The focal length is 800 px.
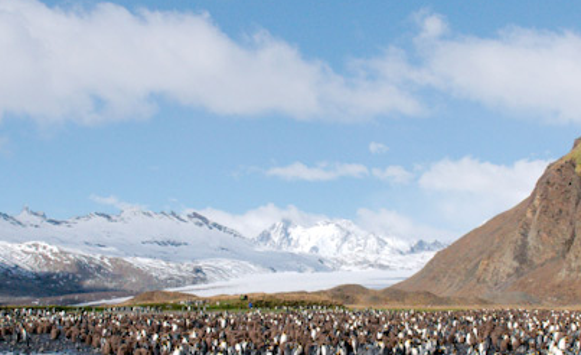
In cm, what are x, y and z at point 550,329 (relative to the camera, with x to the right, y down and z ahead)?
(1082, 635, 3247)

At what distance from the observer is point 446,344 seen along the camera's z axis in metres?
28.0

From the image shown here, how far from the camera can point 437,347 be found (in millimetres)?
26663

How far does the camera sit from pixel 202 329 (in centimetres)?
3415

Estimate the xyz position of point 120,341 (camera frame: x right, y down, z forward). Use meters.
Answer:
(-6.53, 6.35, 30.71)

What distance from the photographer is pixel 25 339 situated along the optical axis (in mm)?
37284

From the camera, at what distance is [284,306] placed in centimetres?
6325

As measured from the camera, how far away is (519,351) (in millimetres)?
27335

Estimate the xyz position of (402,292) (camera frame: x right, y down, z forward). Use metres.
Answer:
(11.05, 11.28, 77.21)

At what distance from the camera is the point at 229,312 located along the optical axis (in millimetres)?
56412

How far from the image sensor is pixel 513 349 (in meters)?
27.6

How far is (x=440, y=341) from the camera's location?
97.3ft
